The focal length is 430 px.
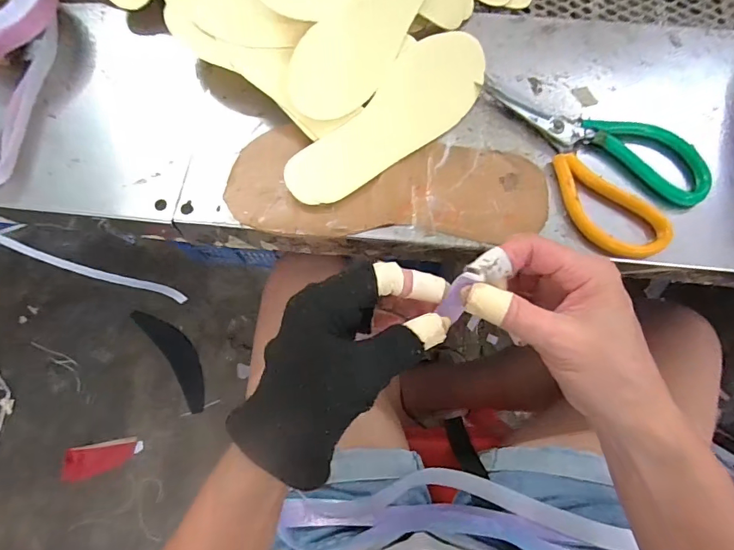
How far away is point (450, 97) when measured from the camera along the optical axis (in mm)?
364

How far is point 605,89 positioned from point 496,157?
122 millimetres

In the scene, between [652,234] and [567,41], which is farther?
[567,41]

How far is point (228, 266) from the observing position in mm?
1065

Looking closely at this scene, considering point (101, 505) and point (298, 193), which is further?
point (101, 505)

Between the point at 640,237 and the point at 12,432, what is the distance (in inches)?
49.80

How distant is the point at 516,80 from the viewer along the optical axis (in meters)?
0.372

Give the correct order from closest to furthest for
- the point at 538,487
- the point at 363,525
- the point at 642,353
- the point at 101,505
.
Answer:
the point at 642,353 < the point at 363,525 < the point at 538,487 < the point at 101,505

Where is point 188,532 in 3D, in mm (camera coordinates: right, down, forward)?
(-90, 130, 218)

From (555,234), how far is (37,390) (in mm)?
1178

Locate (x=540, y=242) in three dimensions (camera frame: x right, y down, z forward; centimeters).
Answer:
(9.7, -1.8, 24.3)

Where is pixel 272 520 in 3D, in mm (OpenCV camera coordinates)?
(-53, 138, 243)

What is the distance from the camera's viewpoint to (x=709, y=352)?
0.469 m

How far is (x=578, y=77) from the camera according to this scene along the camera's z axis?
0.373 metres

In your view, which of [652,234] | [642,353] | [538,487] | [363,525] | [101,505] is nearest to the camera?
[642,353]

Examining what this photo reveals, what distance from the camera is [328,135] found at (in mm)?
346

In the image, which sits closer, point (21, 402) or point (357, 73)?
point (357, 73)

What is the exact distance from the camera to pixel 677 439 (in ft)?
0.724

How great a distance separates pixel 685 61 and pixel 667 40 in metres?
0.025

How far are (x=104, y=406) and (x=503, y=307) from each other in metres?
1.082

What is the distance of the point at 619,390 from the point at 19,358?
1.300 metres

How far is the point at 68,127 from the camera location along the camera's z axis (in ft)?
1.236

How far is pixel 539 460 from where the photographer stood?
42.6cm
